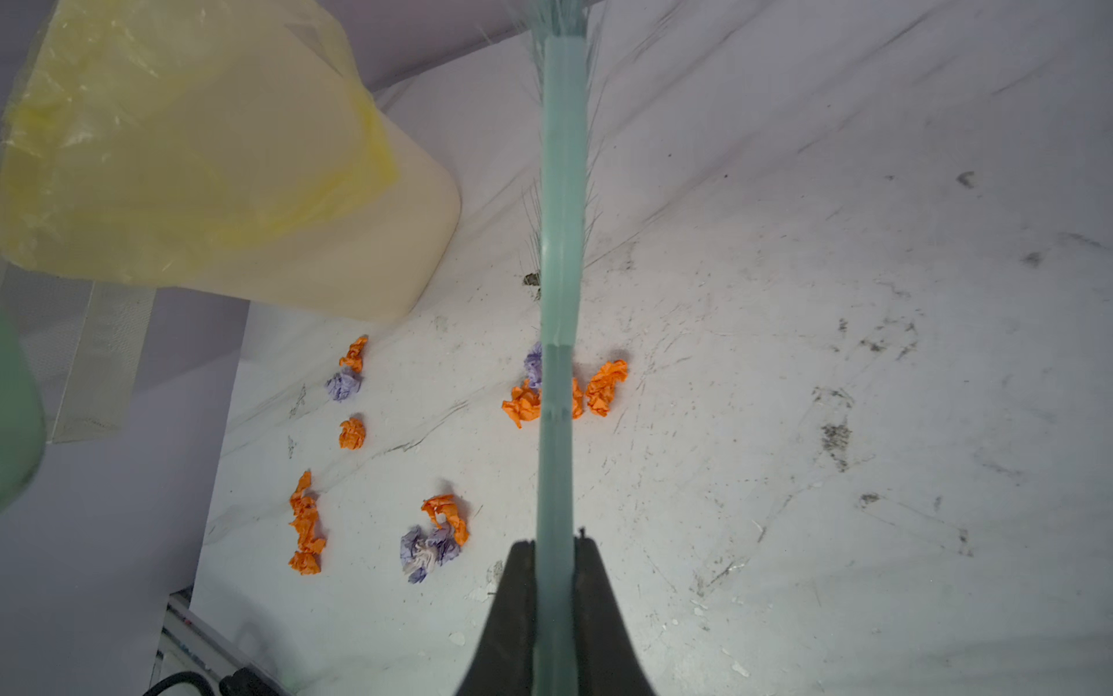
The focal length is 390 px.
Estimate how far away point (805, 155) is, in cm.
28.5
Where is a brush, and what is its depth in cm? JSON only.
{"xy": [560, 241], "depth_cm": 9.0}
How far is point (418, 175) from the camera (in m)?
0.368
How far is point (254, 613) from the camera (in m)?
0.485
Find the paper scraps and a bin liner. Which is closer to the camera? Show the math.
Paper scraps: pixel (604, 386), depth ≈ 31.3 cm
Bin liner: pixel (151, 132), depth ≈ 20.8 cm
Compare the depths: 20.8 < 31.3
Answer: bin liner
